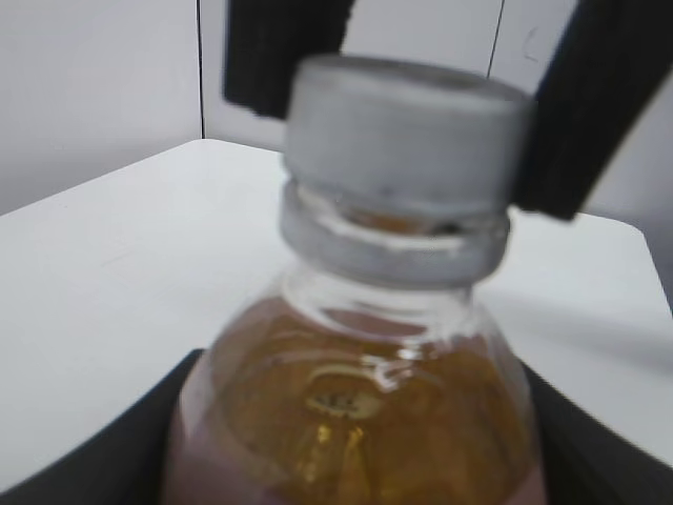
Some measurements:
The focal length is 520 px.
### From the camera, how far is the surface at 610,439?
The range from the camera to the surface at 610,439 is 8.1 cm.

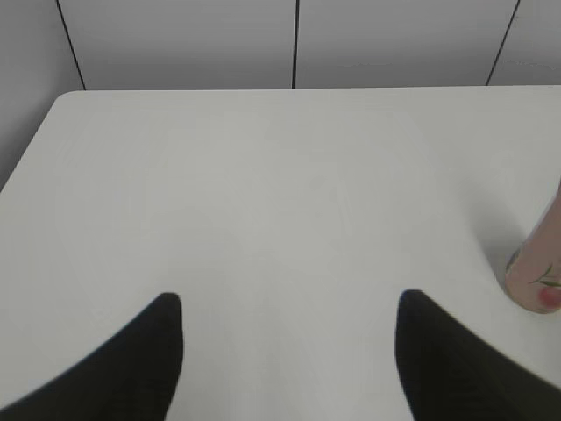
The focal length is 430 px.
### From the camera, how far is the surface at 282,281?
The range from the camera to the surface at 282,281 is 42.4 cm.

